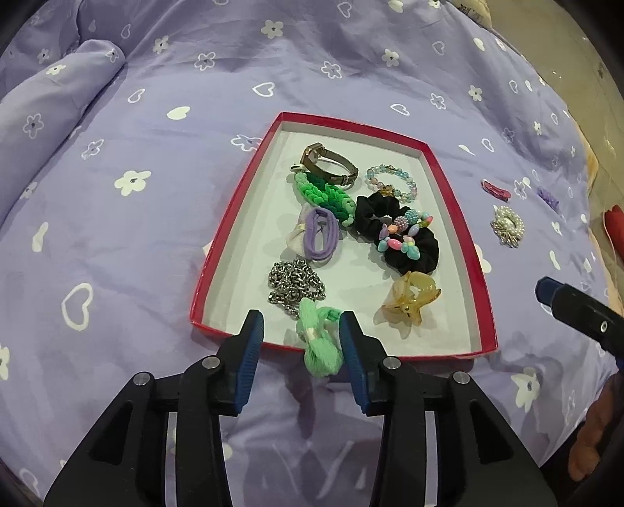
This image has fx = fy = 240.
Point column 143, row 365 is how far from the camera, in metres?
Somewhere near 0.119 metres.
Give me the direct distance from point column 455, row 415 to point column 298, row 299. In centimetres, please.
It's about 12.5 centimetres.
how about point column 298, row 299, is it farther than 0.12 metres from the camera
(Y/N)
Y
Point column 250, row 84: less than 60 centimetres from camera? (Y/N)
Y
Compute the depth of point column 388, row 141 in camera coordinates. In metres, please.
It's 0.295 metres away.
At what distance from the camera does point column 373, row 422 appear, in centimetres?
That's 12.3 centimetres.
